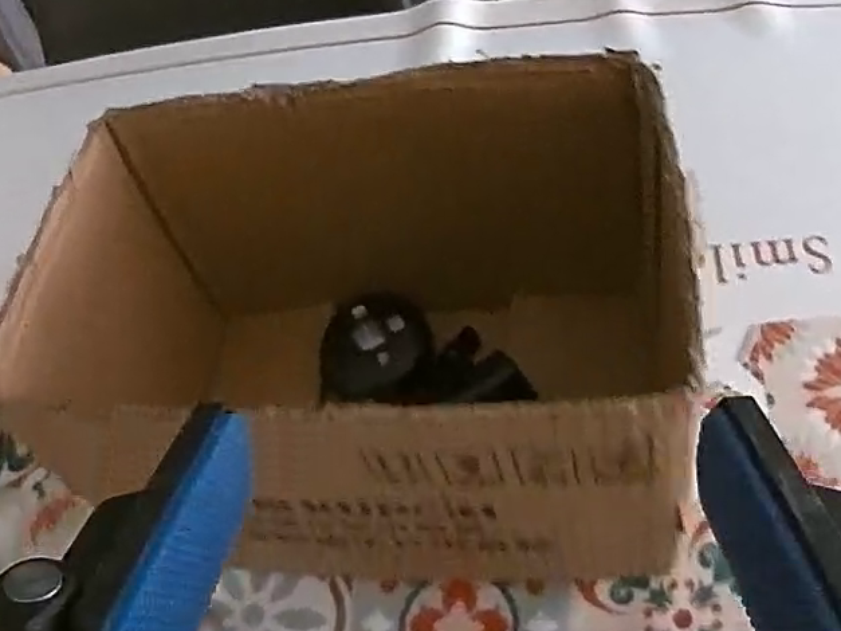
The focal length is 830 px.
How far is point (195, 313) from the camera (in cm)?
40.2
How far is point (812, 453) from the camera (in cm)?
33.4
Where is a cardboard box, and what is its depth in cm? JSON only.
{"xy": [201, 240], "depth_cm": 38.2}
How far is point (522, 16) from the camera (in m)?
0.586
